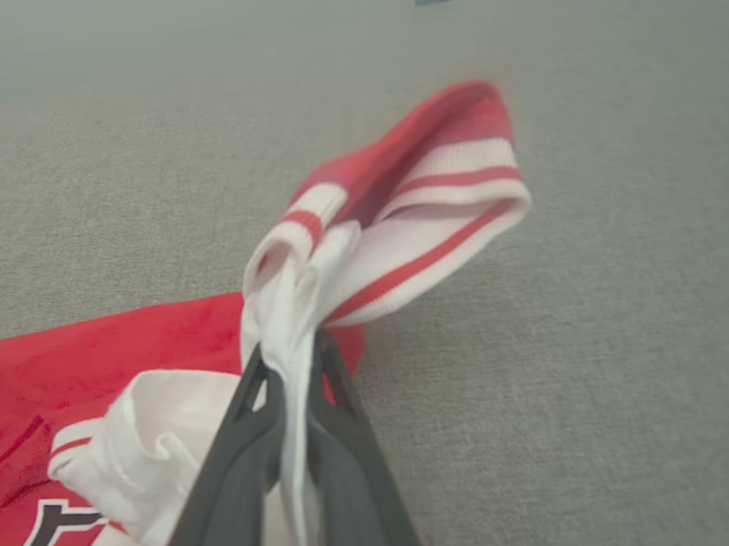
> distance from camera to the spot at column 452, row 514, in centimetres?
13.9 centimetres
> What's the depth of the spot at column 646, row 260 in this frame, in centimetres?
18.7 centimetres
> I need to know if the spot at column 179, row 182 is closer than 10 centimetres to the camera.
no
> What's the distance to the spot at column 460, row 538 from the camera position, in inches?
5.3 inches
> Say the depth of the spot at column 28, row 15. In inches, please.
22.2 inches
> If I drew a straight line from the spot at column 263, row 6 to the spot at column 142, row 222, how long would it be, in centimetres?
49.4 centimetres
